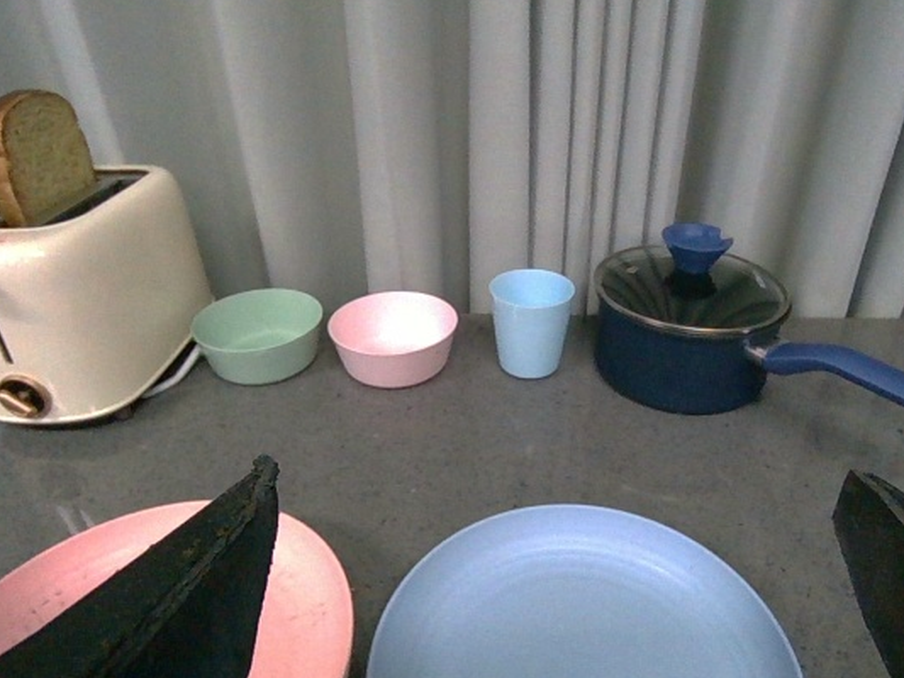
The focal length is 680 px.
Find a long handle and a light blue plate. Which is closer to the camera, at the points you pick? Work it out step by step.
Long handle: at (877, 387), depth ≈ 45.4 cm
Light blue plate: at (589, 638), depth ≈ 38.2 cm
Compare the depths: 38.2 < 45.4
Answer: light blue plate
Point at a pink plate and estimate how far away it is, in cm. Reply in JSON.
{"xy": [306, 604], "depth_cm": 38.2}
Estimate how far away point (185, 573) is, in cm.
7.4
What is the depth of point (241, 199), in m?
0.693
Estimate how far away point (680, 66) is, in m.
0.590
